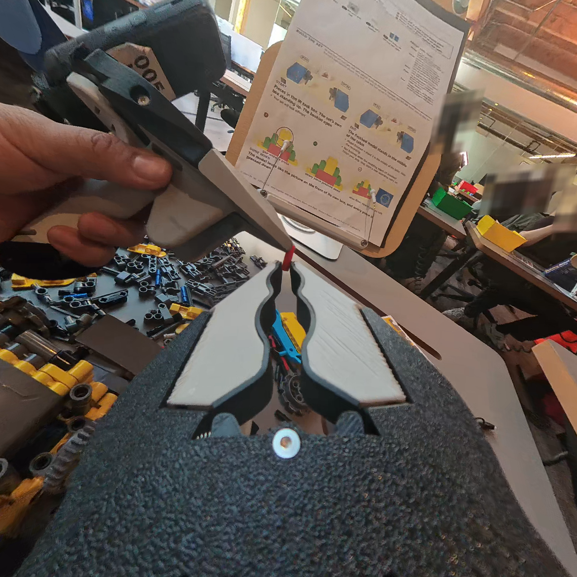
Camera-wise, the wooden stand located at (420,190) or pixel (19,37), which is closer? pixel (19,37)
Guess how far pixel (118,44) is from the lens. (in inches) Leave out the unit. 5.8
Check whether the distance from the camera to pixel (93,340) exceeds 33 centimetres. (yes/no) no
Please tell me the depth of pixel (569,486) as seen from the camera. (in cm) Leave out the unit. 128.9
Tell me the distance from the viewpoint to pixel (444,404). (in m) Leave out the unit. 0.064
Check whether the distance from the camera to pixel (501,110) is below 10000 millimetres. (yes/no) yes
